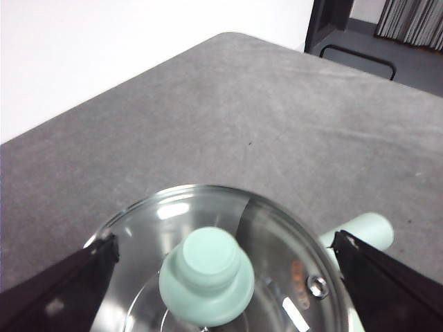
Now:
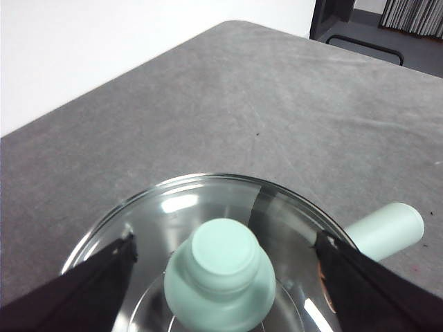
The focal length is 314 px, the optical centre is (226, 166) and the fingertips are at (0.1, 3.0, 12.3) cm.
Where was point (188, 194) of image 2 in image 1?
[182, 203]
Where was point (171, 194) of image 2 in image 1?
[166, 203]
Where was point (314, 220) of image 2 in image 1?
[292, 229]
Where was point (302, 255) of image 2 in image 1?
[279, 258]
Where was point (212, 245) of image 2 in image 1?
[200, 250]
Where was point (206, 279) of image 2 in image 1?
[194, 277]
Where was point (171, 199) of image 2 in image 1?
[166, 207]
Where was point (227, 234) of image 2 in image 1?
[212, 241]
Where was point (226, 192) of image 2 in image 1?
[217, 202]
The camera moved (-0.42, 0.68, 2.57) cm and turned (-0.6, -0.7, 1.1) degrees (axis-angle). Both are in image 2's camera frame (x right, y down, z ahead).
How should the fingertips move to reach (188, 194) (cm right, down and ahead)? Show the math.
Match in image 1: (182, 203)
Lens distortion: small
Corrected for the turn = (182, 203) rotated by (0.6, 0.7, -1.1) degrees = (187, 200)
Parallax in y = 200 − 194 = 6 px, too small to triangulate
Depth ≈ 20.1 cm
Right of the camera = (x − centre x) × depth ÷ focal length = (188 − 226) × 20.1 ÷ 314 = -2.4 cm
Down from the camera = (y − centre y) × depth ÷ focal length = (194 − 166) × 20.1 ÷ 314 = 1.8 cm
From the fingertips = (right, down, depth) − fingertips = (-2.4, 1.8, 20.1) − (0.1, 3.0, 12.3) = (-2.5, -1.2, 7.8) cm
Would closing now pinch that exact spot? no
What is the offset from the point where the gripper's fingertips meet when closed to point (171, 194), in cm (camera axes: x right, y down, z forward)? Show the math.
Match in image 1: (166, 203)
Lens distortion: small
Corrected for the turn = (166, 203) rotated by (0.6, 0.7, -1.1) degrees = (171, 201)
Parallax in y = 201 − 194 = 7 px, too small to triangulate
Depth ≈ 19.8 cm
Right of the camera = (x − centre x) × depth ÷ focal length = (171 − 226) × 19.8 ÷ 314 = -3.5 cm
Down from the camera = (y − centre y) × depth ÷ focal length = (194 − 166) × 19.8 ÷ 314 = 1.8 cm
From the fingertips = (right, down, depth) − fingertips = (-3.5, 1.8, 19.8) − (0.1, 3.0, 12.3) = (-3.6, -1.2, 7.5) cm
Would closing now pinch that exact spot? no
